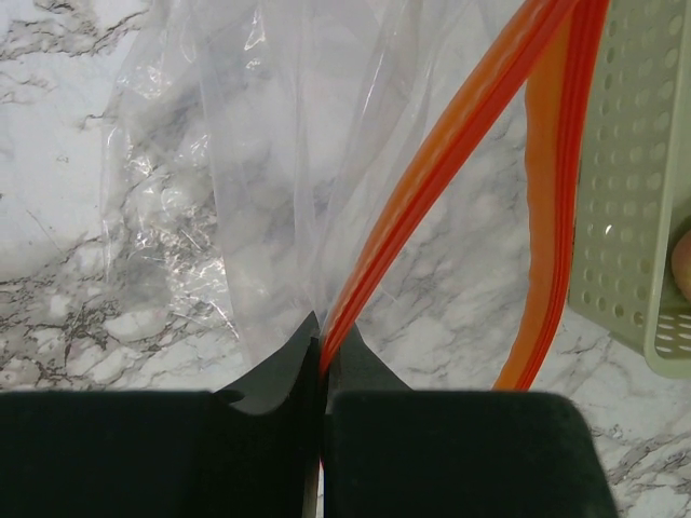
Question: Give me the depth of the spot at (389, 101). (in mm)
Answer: ~264mm

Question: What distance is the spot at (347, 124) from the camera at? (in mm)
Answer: ~264mm

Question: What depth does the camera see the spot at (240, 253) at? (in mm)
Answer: ~271mm

